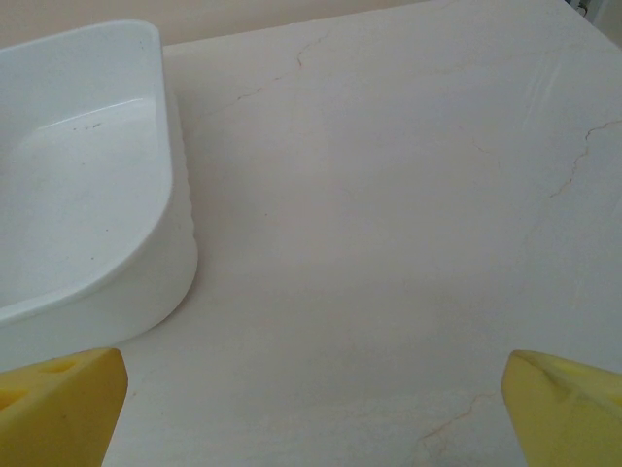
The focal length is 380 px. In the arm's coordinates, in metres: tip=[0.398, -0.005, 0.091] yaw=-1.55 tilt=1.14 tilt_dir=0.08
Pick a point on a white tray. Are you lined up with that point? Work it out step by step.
White tray: pixel (98, 252)
Going straight down, the gripper lands at: (337, 435)
Error right in the picture ≈ -0.139 m
Error up in the picture ≈ 0.099 m
Picture right, in the arm's axes = (cos(yaw), sin(yaw)) = (cos(-1.55), sin(-1.55)) = (0.021, -1.000)
Picture up, in the arm's axes = (-sin(yaw), cos(yaw)) = (1.000, 0.021)
Move = error right × picture right + error up × picture up = -0.139 × (0.021, -1.000) + 0.099 × (1.000, 0.021) = (0.096, 0.141) m
Goal = tip + move = (0.398, -0.005) + (0.096, 0.141) = (0.494, 0.136) m
Length of the move = √(0.096² + 0.141²) = 0.171 m
Lined up (within 0.02 m)? 0.171 ≥ 0.02, so no
